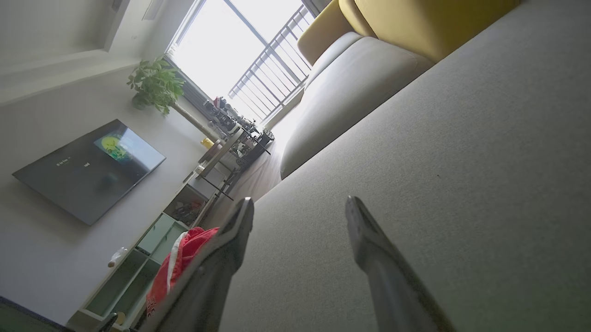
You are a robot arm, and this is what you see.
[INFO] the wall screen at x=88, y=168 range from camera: 227.0 cm
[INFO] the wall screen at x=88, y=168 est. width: 77.9 cm
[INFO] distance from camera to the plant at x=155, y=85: 316.4 cm
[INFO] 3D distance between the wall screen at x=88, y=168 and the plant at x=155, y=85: 152.9 cm
